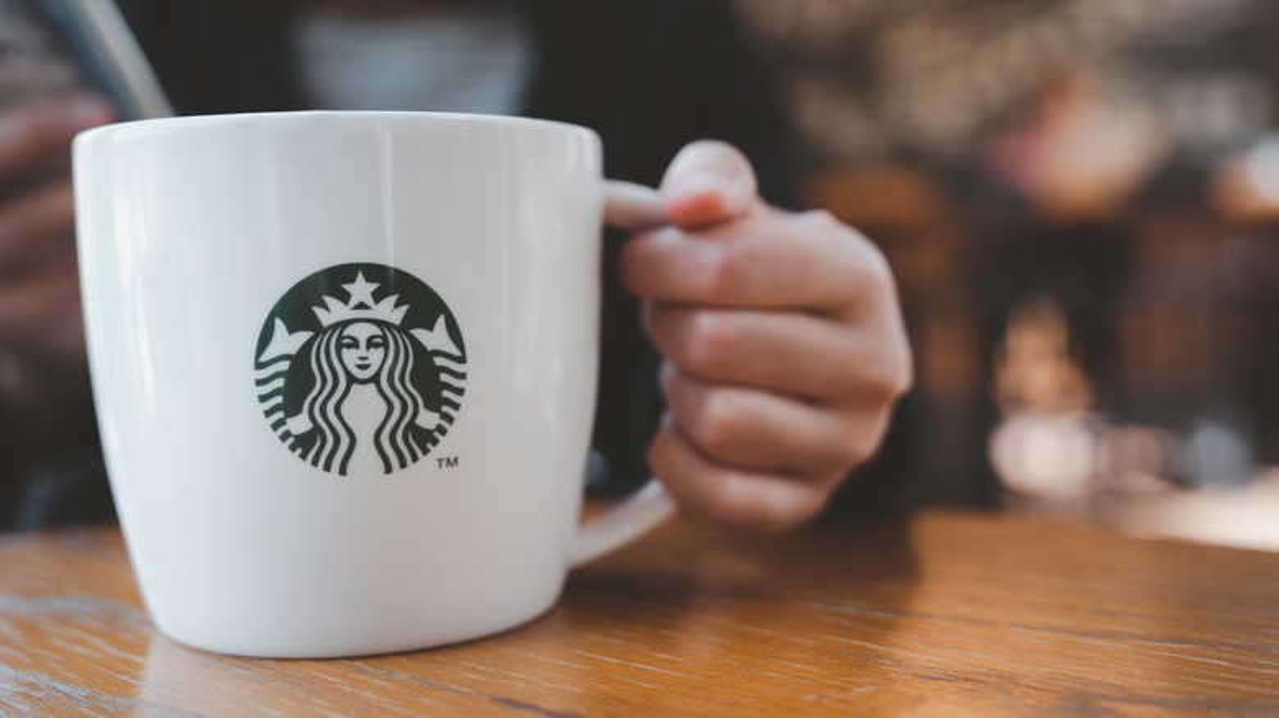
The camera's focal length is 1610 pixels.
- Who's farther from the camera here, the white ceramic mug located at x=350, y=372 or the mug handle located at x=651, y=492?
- The mug handle.
